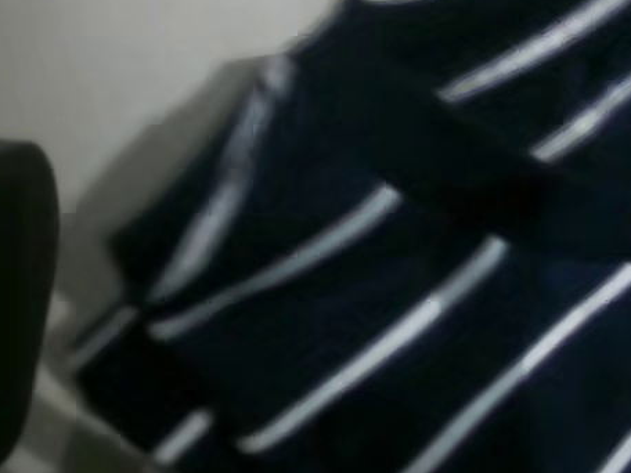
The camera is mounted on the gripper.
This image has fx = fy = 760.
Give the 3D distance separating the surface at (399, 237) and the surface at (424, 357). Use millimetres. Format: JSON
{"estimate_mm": 28}
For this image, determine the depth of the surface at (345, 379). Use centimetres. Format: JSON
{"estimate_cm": 17.0}
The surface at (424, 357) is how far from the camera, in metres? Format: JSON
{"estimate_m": 0.172}
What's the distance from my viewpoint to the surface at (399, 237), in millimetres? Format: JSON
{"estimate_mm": 174}
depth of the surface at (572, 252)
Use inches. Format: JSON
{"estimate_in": 6.8}
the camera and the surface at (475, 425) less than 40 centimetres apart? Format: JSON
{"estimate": true}
